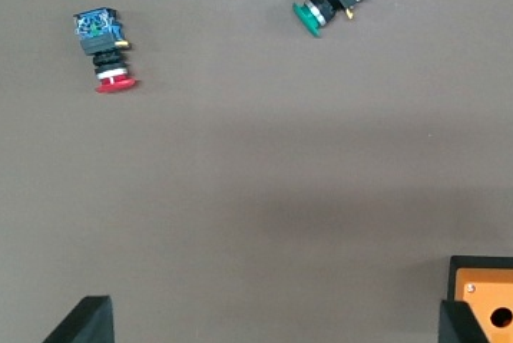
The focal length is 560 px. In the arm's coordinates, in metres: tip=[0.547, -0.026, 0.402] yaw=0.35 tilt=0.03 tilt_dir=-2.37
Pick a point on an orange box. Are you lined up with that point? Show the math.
Orange box: pixel (503, 293)
Spot straight below the gripper: (313, 118)
Error right in the picture ≈ 0.181 m
Error up in the picture ≈ -0.163 m
Picture right, in the arm's axes = (cos(yaw), sin(yaw)) = (cos(0.35), sin(0.35)) = (0.939, 0.343)
Picture up, in the arm's axes = (-sin(yaw), cos(yaw)) = (-0.343, 0.939)
Move = error right × picture right + error up × picture up = 0.181 × (0.939, 0.343) + (-0.163) × (-0.343, 0.939) = (0.226, -0.091) m
Goal = tip + move = (0.547, -0.026) + (0.226, -0.091) = (0.773, -0.117) m
Distance to move = √(0.226² + (-0.091)²) = 0.244 m
Lined up (within 0.02 m)? 0.244 ≥ 0.02, so no
